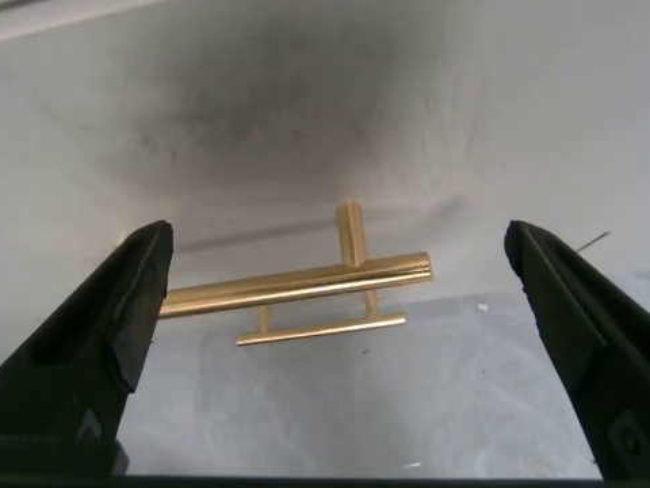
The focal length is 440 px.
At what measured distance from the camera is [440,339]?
0.549 m

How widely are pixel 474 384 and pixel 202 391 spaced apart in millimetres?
345

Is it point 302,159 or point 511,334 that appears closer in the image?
point 302,159

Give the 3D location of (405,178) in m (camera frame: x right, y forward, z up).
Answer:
(0.029, 0.164, 0.024)

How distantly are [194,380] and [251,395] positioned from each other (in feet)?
0.262

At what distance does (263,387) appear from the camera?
0.564 meters

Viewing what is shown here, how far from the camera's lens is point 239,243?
203mm

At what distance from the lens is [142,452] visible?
1.862ft

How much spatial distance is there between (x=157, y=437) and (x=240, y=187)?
531mm

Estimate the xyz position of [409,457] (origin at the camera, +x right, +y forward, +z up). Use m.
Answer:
(0.101, 0.535, -0.257)

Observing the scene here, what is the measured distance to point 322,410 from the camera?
1.824ft

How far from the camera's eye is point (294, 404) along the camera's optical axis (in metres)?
0.559

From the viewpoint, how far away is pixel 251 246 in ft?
0.683

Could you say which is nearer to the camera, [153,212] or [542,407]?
[153,212]

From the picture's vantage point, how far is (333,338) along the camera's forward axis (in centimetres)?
56.1

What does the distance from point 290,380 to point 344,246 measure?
43.1 cm
